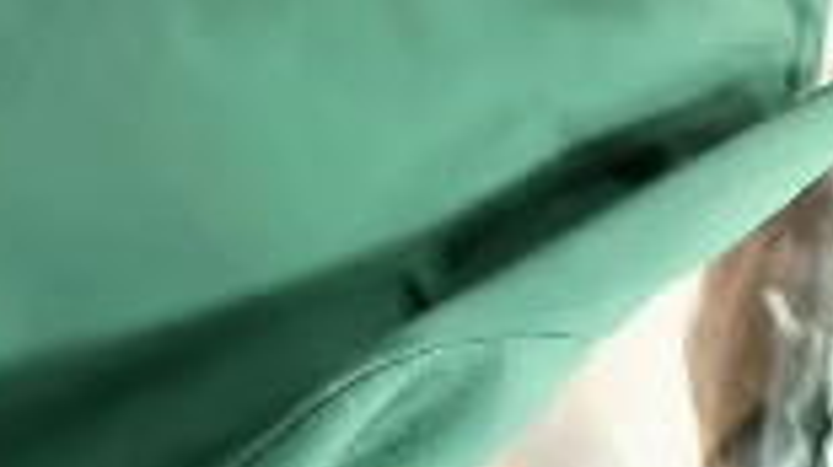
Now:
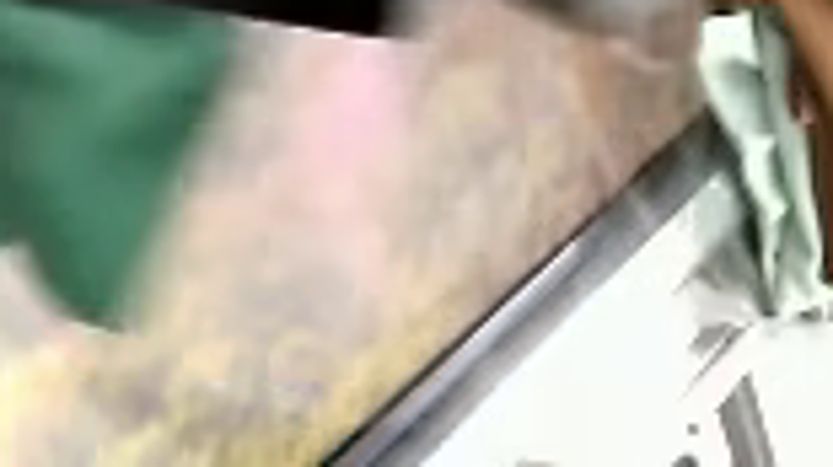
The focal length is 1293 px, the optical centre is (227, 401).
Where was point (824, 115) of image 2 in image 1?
out of view
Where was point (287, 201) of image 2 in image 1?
[574, 390]
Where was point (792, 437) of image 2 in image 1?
out of view
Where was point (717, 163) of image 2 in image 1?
[806, 433]
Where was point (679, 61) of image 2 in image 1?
[817, 338]
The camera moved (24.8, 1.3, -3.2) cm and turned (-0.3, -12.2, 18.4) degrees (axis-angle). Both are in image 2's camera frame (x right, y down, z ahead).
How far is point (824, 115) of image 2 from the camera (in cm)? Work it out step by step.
In image 1: out of view, so can't triangulate
Depth ≈ 77.1 cm
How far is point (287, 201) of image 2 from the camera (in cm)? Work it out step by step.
In image 1: (574, 390)
Lens distortion: small
With the camera's turn undone = (574, 390) rotated by (0.3, 12.2, -18.4) degrees = (862, 217)
Disparity in x = 862 − 287 = 575 px
Pixels from centre = 862 − 227 = 635 px
Depth = (focal length × move right − pixels from centre × move ahead) ÷ disparity = (1293 × 24.8 − 635 × (-3.2)) ÷ 575 = (32066.4 − (-2032)) ÷ 575 = 34098.4 ÷ 575 = 59.3 cm
